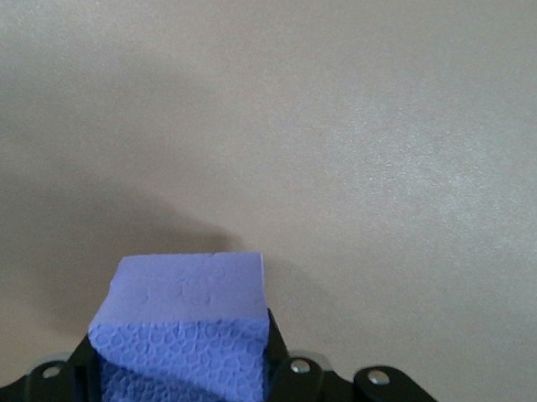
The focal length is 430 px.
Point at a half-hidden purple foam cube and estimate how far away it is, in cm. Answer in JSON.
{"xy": [182, 319], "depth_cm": 12.9}
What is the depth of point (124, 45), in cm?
19.8
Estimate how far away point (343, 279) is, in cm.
20.6
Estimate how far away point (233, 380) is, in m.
0.13
